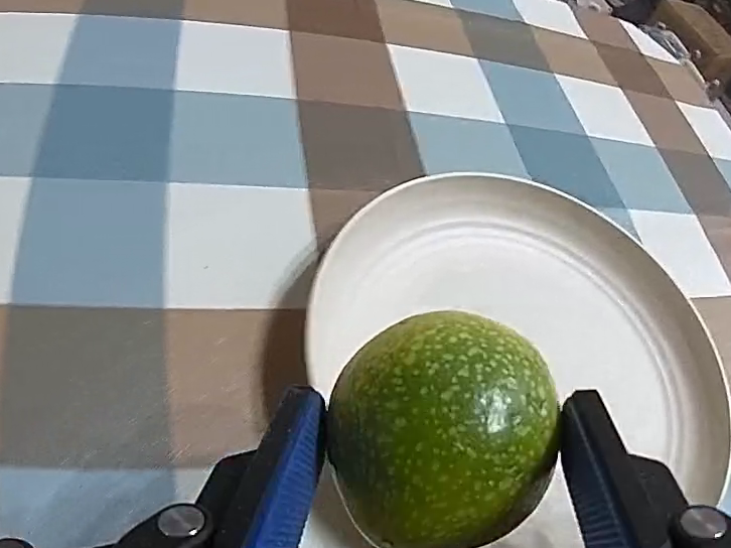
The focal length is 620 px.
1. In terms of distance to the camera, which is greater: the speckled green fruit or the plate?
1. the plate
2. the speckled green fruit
1
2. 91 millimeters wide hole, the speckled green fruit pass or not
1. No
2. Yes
2
